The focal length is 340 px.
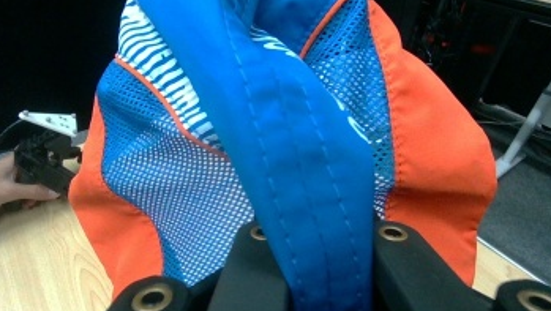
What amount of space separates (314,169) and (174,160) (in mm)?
58

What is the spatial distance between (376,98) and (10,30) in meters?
0.946

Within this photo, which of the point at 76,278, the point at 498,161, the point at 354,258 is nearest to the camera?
the point at 354,258

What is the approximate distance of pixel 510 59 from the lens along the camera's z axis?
172.0 centimetres

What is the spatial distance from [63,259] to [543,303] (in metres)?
0.536

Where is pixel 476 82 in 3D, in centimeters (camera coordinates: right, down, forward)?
(103.7, -37.6, 178.0)

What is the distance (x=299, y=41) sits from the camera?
0.110m

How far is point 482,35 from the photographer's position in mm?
1688

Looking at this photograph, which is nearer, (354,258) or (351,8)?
(354,258)

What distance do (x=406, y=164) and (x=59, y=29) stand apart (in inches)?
38.00

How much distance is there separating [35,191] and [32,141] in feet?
0.236

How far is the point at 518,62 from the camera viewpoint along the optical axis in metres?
1.692

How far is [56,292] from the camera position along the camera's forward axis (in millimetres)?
422

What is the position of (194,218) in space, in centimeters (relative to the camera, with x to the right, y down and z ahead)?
(-2.6, 2.0, 11.0)

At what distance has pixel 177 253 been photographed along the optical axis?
0.368 feet

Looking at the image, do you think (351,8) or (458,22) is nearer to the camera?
(351,8)

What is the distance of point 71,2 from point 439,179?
957mm

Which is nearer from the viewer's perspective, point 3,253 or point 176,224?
point 176,224

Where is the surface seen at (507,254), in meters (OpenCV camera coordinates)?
(0.830, 0.356, 1.214)

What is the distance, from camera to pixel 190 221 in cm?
11.0

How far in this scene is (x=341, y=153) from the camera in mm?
69

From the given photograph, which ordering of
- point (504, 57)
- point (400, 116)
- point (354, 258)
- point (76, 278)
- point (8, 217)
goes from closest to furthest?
1. point (354, 258)
2. point (400, 116)
3. point (76, 278)
4. point (8, 217)
5. point (504, 57)

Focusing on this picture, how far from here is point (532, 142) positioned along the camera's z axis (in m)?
1.744
